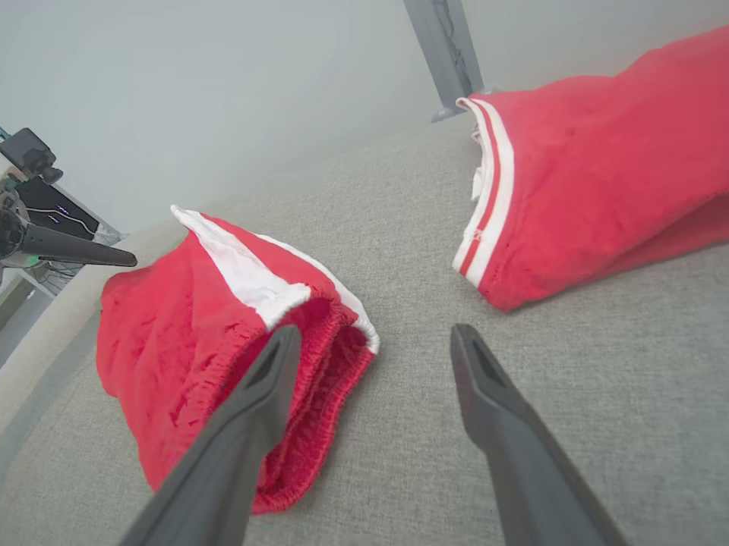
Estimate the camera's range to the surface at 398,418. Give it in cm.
Somewhere near 16.0 cm.
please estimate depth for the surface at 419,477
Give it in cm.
14.1 cm from the camera.
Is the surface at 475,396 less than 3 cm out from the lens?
No.
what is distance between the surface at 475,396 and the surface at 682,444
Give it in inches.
I'd say 3.2 in.
